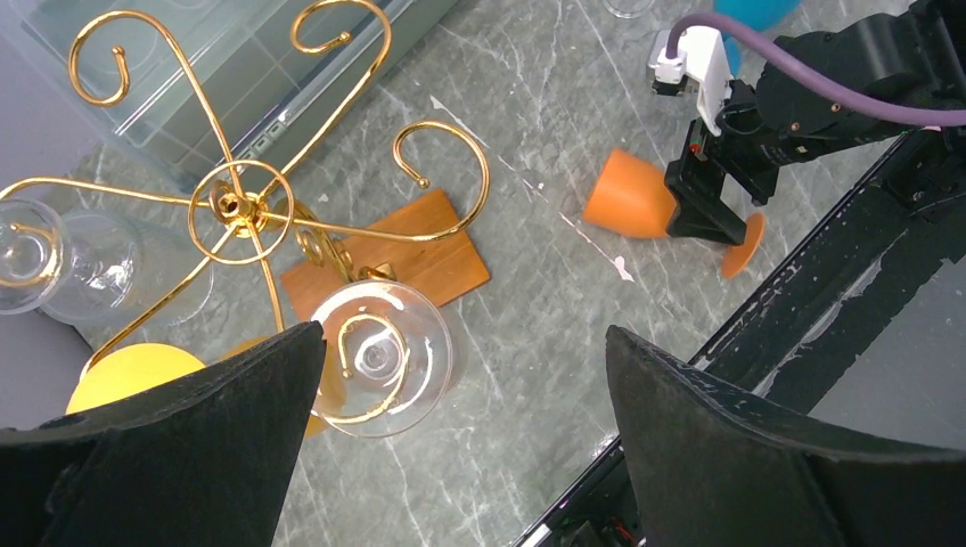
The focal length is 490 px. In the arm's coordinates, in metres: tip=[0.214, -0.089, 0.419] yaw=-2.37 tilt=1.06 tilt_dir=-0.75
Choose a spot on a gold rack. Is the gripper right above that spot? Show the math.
Gold rack: pixel (239, 207)
Where the gripper would land: (504, 354)
Gap right in the image ≈ -0.123 m
Gap up in the image ≈ 0.065 m
Image right, in the arm's axes = (cos(yaw), sin(yaw)) = (cos(-2.37), sin(-2.37)) = (-0.717, -0.697)
Image up, in the arm's axes = (-sin(yaw), cos(yaw)) = (0.697, -0.717)
Move = gap right × image right + gap up × image up = -0.123 × (-0.717, -0.697) + 0.065 × (0.697, -0.717) = (0.133, 0.039) m
New position = tip + move = (0.214, -0.089) + (0.133, 0.039) = (0.347, -0.050) m
Length of the move = √(0.133² + 0.039²) = 0.139 m
Lined up (within 0.02 m)? 0.139 ≥ 0.02, so no
